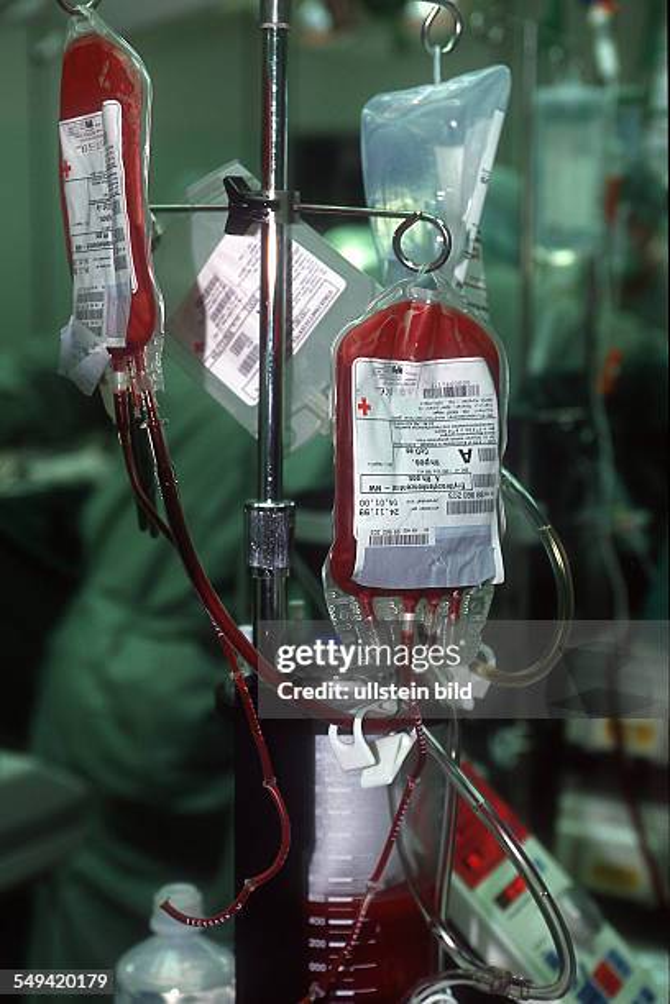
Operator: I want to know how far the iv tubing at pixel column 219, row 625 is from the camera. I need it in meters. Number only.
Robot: 1.154
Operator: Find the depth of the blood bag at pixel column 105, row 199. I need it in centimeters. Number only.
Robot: 112.5
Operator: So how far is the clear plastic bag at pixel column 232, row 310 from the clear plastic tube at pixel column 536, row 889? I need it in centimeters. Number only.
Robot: 39.8
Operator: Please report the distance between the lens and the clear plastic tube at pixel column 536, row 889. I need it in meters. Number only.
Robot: 1.194
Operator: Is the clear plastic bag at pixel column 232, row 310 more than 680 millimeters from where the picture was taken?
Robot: Yes.
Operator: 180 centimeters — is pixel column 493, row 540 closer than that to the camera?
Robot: Yes.
